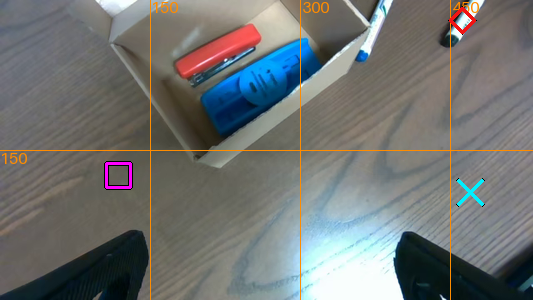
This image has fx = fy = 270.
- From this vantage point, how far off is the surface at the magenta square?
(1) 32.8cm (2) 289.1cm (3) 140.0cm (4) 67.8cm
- 1
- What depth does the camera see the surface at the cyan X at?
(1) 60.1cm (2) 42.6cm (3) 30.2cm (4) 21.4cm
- 3
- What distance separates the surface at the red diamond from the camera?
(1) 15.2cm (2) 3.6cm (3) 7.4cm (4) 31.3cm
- 4
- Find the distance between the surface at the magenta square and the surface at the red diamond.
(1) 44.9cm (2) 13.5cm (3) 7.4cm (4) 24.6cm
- 1
